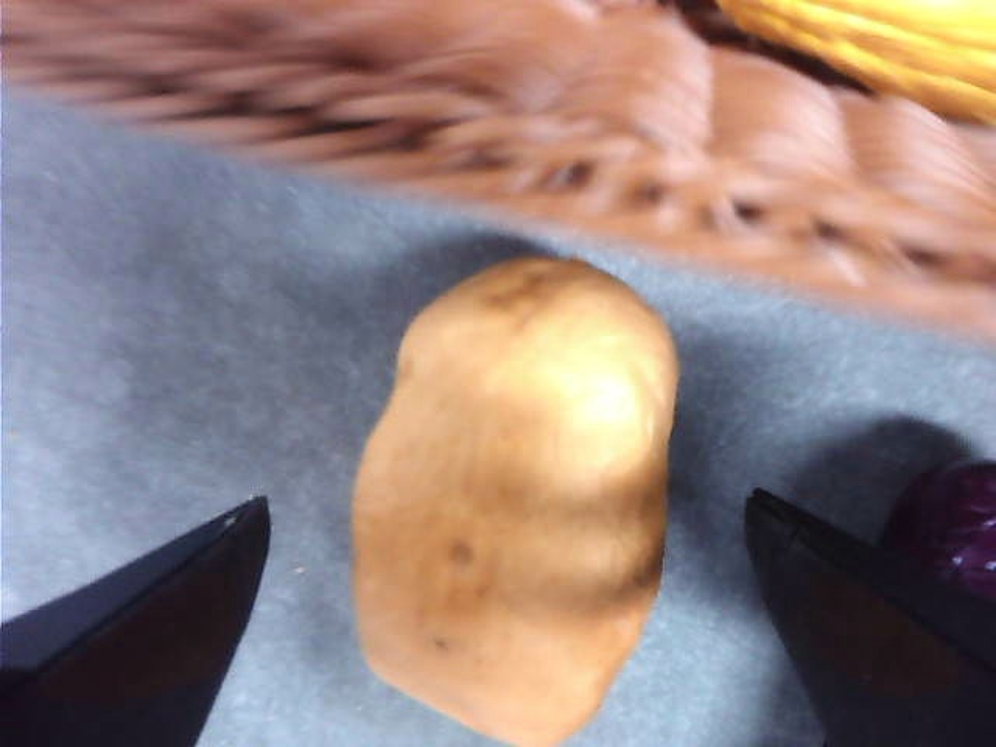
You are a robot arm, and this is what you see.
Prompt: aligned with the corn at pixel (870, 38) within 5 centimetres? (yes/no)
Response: no

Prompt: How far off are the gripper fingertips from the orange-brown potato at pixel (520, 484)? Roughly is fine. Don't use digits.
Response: two centimetres

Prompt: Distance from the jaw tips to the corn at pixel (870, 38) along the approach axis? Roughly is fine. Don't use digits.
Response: four centimetres

